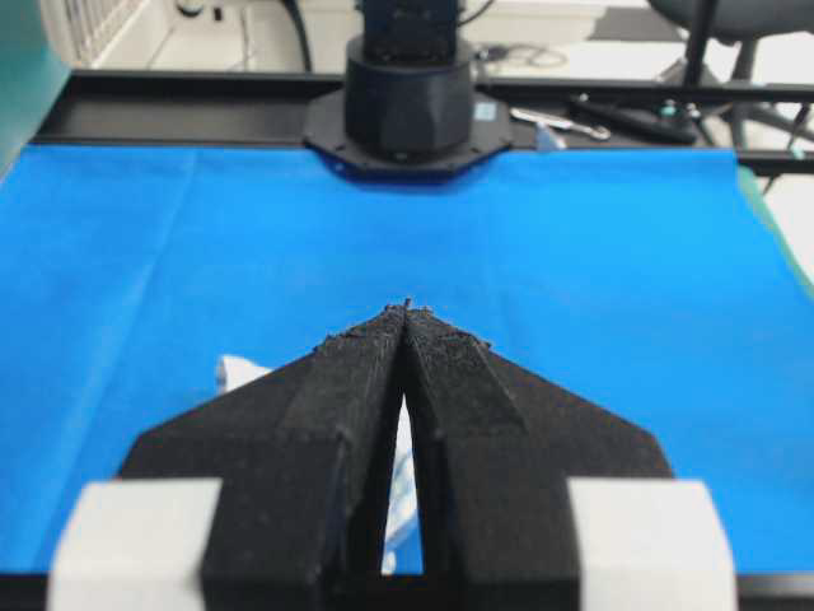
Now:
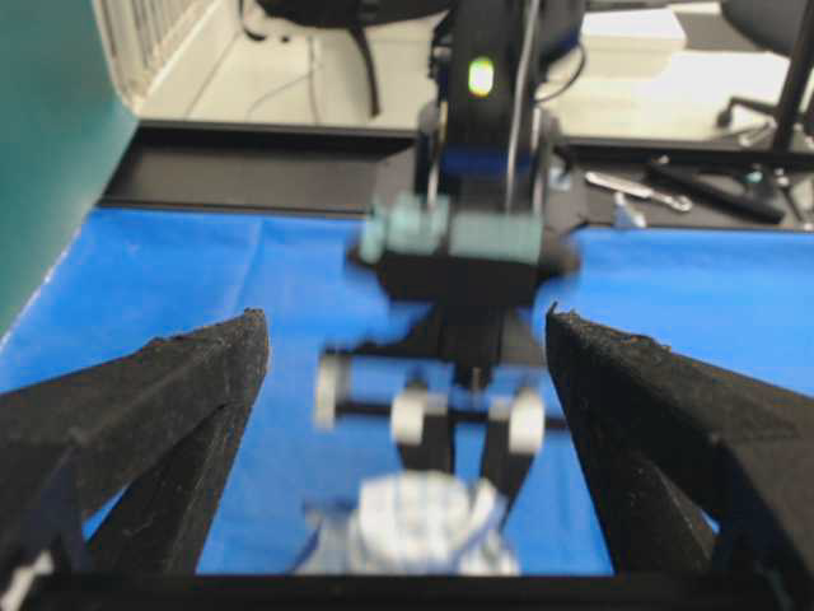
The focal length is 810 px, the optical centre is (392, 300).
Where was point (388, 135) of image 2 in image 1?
[317, 79]
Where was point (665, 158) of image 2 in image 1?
[585, 96]
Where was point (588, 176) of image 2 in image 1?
[513, 111]
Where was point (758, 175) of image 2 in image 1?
[672, 108]
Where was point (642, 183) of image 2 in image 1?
[564, 117]
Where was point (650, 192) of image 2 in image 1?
[571, 124]
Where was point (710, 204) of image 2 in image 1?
[627, 132]
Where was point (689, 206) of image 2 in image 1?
[608, 135]
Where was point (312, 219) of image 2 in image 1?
[245, 150]
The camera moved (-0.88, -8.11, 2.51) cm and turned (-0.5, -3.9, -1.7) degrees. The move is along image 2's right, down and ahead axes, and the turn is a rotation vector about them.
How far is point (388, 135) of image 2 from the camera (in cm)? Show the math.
Match in image 1: (317, 79)
Lens distortion: small
With the camera's turn undone = (317, 79) rotated by (0.5, 3.9, 1.7) degrees = (379, 71)
Shift in y = 71 − 135 = -64 px
Pixels from centre = 71 − 300 = -229 px
Depth = (focal length × move down − pixels from centre × move ahead) ÷ shift = (810 × (-8.11) − (-229) × 2.51) ÷ (-64) = (-6569.1 − (-574.79)) ÷ (-64) = -5994.31 ÷ (-64) = 93.7 cm
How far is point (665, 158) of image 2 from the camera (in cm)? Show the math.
Match in image 1: (585, 96)
Lens distortion: small
With the camera's turn undone = (585, 96) rotated by (0.5, 3.9, 1.7) degrees = (651, 91)
Shift in y = 91 − 158 = -67 px
Pixels from centre = 91 − 300 = -209 px
Depth = (focal length × move down − pixels from centre × move ahead) ÷ shift = (810 × (-8.11) − (-209) × 2.51) ÷ (-67) = (-6569.1 − (-524.59)) ÷ (-67) = -6044.51 ÷ (-67) = 90.2 cm
